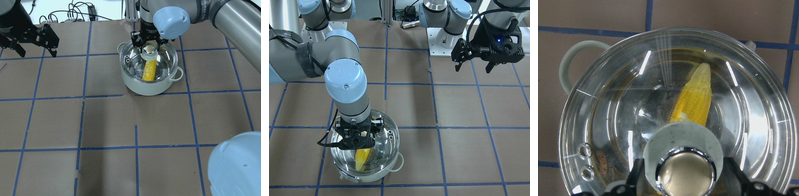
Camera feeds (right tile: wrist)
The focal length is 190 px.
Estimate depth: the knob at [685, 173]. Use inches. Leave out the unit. 5.4
